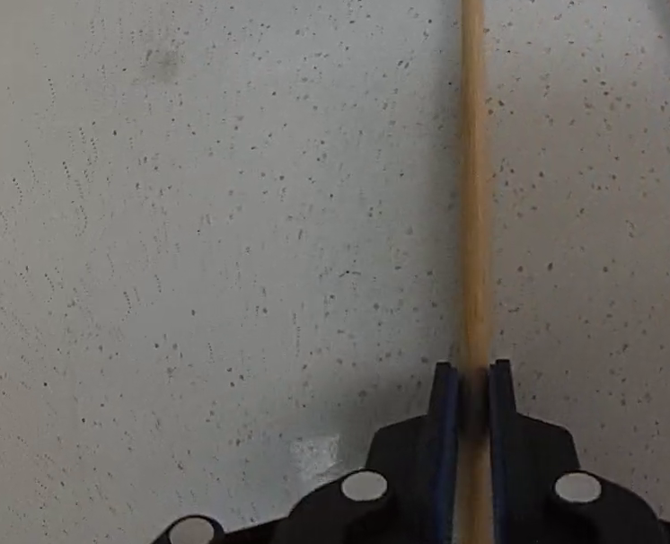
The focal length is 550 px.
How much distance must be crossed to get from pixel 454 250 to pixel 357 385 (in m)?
0.041

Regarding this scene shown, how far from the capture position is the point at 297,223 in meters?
0.144

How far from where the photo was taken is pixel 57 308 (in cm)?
16.2

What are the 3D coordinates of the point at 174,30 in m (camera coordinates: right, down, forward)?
(-0.055, -0.075, 0.162)

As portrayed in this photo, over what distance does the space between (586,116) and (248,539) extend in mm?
124

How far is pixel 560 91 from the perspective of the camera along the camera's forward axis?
13.0cm

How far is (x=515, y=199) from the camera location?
0.428 ft

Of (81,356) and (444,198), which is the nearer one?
(444,198)

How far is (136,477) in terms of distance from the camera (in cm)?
15.1

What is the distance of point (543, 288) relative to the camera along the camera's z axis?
12.7 centimetres

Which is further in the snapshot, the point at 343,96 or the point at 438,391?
the point at 343,96

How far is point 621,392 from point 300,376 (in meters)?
0.081

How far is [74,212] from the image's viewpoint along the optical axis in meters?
0.164

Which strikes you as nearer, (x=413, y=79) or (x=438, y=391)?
(x=438, y=391)

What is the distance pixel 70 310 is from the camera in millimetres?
161

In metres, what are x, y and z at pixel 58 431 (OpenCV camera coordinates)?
(-0.093, 0.050, 0.159)

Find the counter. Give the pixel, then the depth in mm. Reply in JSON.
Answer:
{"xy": [127, 232], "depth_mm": 157}
